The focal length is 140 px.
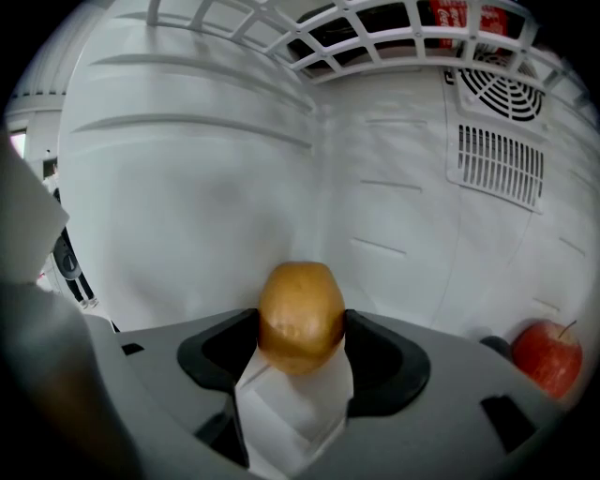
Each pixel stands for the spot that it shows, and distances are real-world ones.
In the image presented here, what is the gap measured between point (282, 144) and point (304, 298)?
0.12 meters

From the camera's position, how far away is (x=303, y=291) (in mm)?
89

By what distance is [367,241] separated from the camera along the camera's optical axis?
0.14m

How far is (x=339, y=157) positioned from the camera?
129mm

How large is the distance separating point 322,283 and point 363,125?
14.6 cm

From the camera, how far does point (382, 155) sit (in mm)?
106

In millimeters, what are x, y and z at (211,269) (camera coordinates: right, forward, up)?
(-62, 89, -21)

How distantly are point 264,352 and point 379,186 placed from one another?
164mm

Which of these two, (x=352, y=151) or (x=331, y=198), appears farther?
(x=331, y=198)

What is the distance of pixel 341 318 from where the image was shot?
0.09m

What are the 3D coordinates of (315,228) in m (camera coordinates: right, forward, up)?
(0.017, 0.159, 0.014)

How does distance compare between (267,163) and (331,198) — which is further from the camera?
(331,198)

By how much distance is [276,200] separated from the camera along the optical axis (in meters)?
0.12

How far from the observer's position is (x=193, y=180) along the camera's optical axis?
0.07m

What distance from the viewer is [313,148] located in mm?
127

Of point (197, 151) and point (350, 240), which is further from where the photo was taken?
point (350, 240)

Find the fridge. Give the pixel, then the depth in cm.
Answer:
[394,187], 10.7 cm

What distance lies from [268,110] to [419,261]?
17.8cm

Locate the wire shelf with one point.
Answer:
(374, 38)

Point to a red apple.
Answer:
(546, 357)
